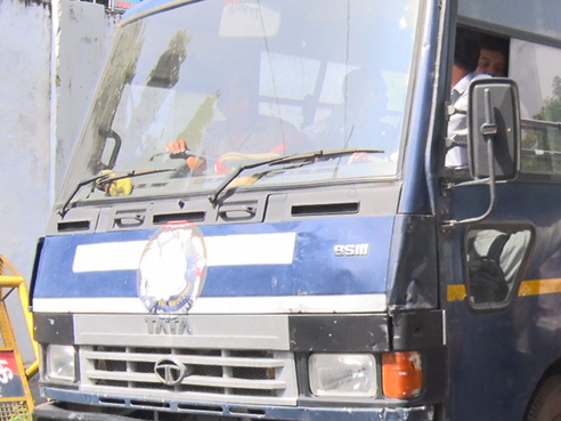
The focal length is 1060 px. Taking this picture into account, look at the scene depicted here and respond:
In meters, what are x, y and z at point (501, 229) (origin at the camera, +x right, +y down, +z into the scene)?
(0.90, 0.08, 4.30)

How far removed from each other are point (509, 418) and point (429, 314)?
2.17ft

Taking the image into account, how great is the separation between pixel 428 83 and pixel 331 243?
735mm

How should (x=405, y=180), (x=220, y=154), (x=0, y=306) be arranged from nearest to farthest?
(x=405, y=180), (x=220, y=154), (x=0, y=306)

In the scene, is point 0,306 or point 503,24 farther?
point 0,306

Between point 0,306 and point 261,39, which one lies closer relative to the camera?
point 261,39

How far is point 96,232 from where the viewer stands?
16.1 feet

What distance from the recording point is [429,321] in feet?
12.9

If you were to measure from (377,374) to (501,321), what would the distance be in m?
0.67

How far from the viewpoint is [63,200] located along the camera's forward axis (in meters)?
5.23

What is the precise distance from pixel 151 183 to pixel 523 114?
5.49ft

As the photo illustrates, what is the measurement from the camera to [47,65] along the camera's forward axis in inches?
322

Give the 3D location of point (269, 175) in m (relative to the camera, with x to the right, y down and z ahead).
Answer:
(-0.04, -0.14, 4.33)

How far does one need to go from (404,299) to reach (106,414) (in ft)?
5.21

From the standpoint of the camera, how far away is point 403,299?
3.85m

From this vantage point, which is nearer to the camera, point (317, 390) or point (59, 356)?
point (317, 390)

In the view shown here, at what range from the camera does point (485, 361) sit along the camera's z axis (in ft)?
13.6

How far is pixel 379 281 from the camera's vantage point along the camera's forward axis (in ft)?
12.6

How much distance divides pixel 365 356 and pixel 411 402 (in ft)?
0.77

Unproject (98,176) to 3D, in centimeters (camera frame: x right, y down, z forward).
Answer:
(-83, -16, 516)

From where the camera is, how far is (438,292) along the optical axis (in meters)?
3.97

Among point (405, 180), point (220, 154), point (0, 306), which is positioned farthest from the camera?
point (0, 306)

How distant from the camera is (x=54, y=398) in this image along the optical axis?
5.08m
